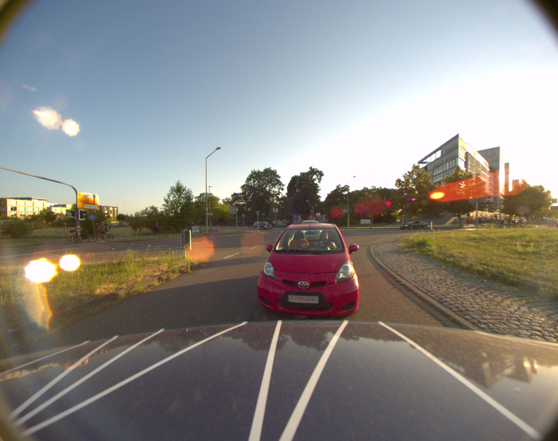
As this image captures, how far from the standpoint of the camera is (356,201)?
252ft

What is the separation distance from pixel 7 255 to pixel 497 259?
80.4 ft

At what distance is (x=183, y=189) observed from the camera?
29.5m

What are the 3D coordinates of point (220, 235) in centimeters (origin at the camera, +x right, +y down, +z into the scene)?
(-723, 161, 2382)

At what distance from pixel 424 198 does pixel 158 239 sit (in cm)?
4486

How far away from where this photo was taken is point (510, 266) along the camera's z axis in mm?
5342

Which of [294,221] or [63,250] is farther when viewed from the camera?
[294,221]

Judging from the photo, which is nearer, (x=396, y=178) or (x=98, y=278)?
(x=98, y=278)

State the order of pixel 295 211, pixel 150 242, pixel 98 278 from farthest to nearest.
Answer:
1. pixel 295 211
2. pixel 150 242
3. pixel 98 278

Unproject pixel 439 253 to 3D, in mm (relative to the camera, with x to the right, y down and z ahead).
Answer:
(6208, 1202, 7632)

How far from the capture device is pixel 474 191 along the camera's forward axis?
39.2 metres

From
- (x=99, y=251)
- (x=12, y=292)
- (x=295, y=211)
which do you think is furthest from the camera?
(x=295, y=211)

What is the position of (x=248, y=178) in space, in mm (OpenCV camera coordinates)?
(-11040, -15346, 68590)

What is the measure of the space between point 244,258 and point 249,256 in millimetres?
621

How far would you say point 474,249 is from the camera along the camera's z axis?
8.07 m

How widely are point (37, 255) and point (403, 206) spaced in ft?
163

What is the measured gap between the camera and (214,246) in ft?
44.7

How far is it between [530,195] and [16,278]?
82.2 meters

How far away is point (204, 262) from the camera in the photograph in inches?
296

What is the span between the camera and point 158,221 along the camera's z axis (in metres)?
26.3

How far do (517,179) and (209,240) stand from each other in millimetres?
87213

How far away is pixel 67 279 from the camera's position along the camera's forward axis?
533cm

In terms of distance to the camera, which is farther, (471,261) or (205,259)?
(205,259)
